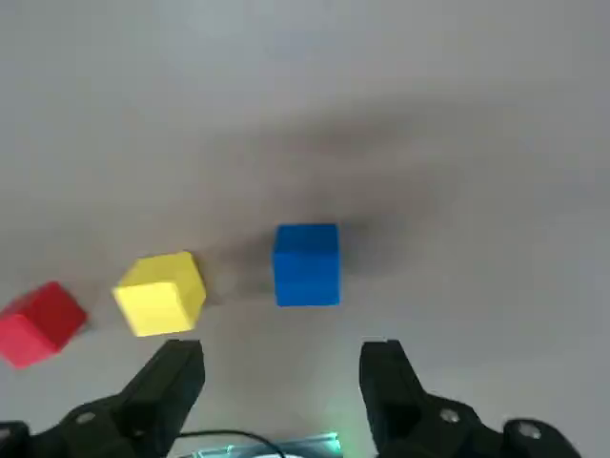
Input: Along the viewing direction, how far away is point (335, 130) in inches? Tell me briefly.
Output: Around 11 in.
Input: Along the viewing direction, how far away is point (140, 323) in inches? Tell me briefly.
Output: Around 12 in.
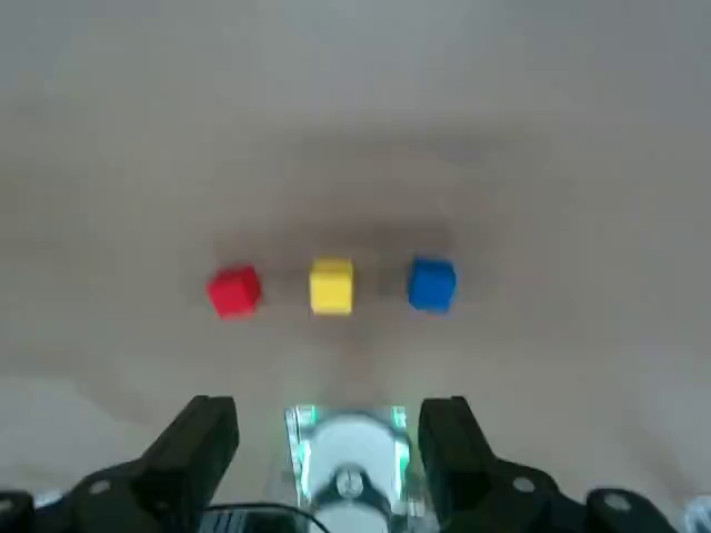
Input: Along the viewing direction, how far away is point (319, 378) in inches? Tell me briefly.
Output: Around 26 in.
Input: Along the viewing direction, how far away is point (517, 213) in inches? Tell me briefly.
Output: Around 21 in.
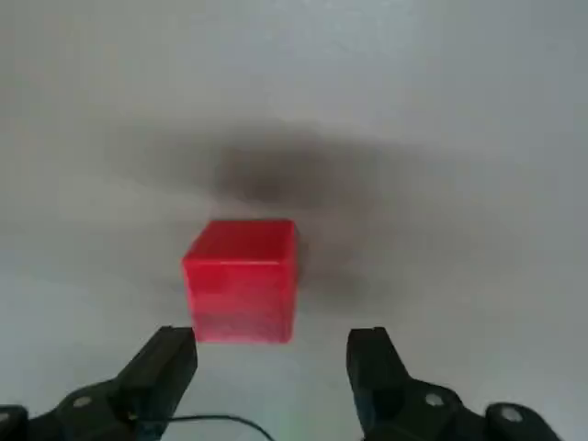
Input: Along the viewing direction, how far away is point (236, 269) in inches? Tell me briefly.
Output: Around 6 in.
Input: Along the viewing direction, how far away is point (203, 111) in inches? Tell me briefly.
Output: Around 7 in.
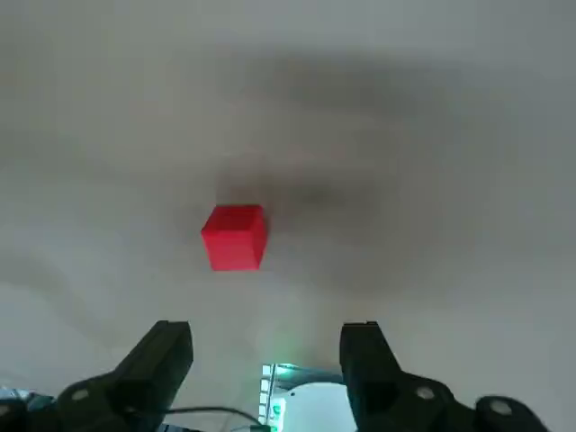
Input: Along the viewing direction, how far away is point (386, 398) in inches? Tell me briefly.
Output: Around 4 in.
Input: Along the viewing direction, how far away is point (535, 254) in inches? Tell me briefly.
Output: Around 14 in.
